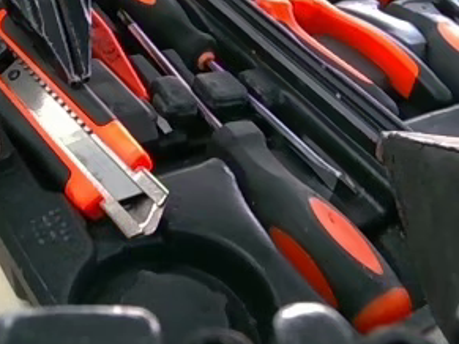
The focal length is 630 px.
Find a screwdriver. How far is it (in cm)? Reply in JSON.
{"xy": [316, 237], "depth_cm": 19.5}
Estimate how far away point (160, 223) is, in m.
0.19
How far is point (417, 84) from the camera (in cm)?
28.5
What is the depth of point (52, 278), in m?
0.17
